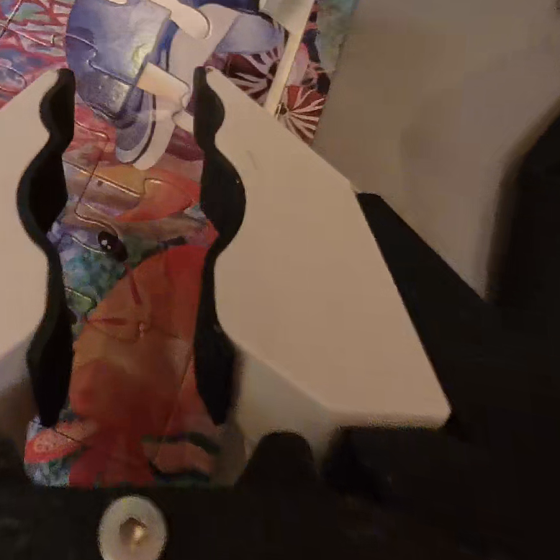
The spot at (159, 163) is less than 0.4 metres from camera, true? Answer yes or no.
yes

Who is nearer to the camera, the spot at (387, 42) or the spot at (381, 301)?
The spot at (381, 301) sits closer.

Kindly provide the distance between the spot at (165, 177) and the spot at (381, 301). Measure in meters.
roughly 0.108 metres

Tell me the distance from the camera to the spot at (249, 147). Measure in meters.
0.105 metres.

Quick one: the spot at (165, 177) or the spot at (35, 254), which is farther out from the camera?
The spot at (165, 177) is farther.

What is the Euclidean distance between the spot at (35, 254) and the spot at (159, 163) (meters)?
The distance is about 0.102 metres.

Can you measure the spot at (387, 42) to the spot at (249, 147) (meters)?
Looks like 0.138 metres.

